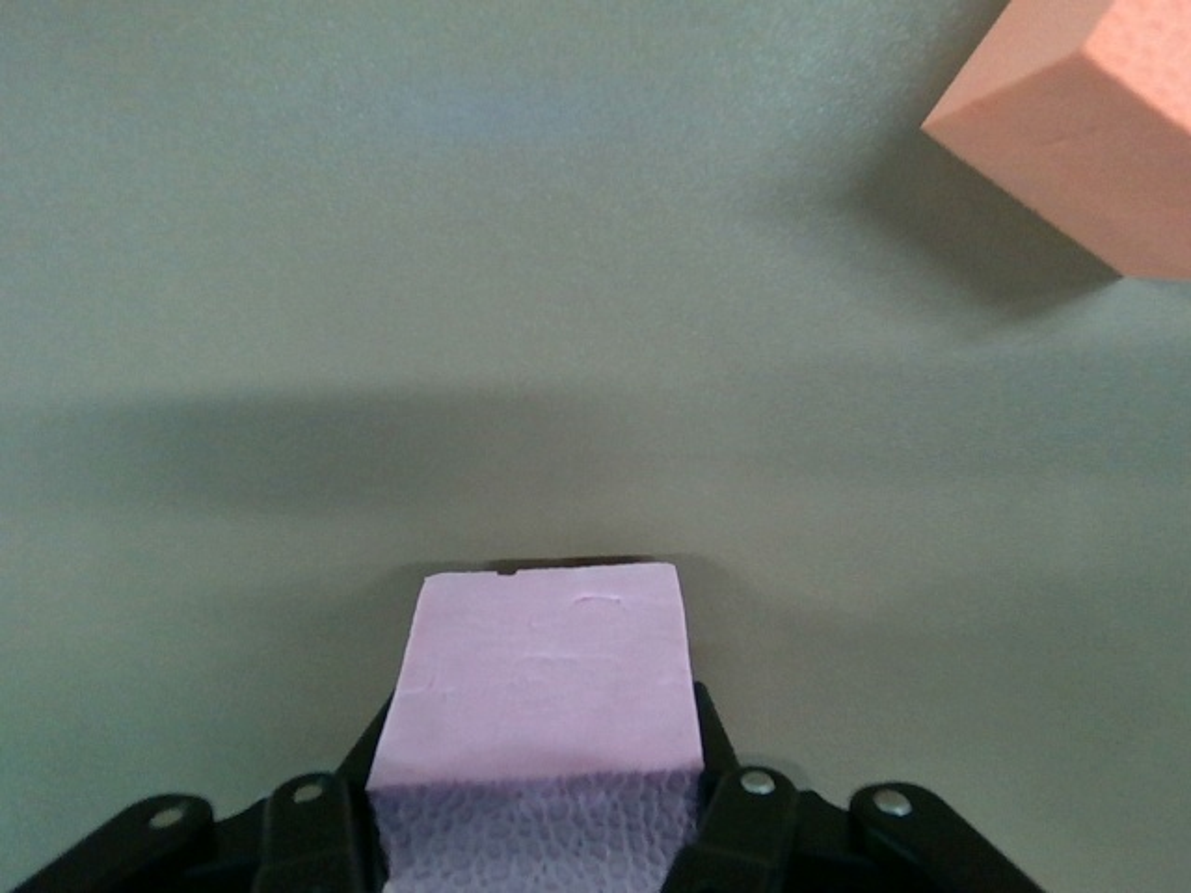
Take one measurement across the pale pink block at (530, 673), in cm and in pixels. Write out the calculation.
Actual size: about 5.4 cm
Edges: (399, 682), (689, 663)
Apparent size = sqrt((689 - 399)^2 + (682 - 663)^2) = 291 px
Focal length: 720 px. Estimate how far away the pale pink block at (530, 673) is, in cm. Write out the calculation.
Depth = focal length * actual size / apparent size = 720 * 5.4 / 291 = 13.4 cm
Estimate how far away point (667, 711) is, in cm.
12.5
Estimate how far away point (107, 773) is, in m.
0.213
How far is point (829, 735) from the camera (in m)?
0.193
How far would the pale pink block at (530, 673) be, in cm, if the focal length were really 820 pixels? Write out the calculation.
Depth = focal length * actual size / apparent size = 820 * 5.4 / 291 = 15.2 cm
